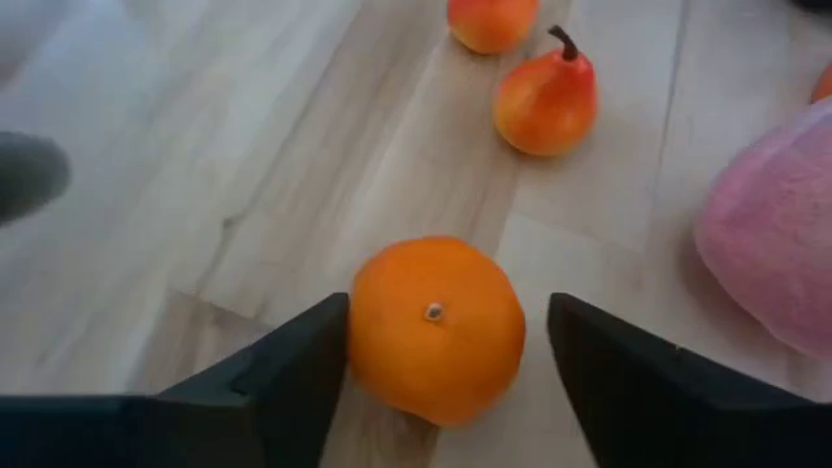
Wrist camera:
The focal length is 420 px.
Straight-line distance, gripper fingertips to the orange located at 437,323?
Approximately 0.022 metres.
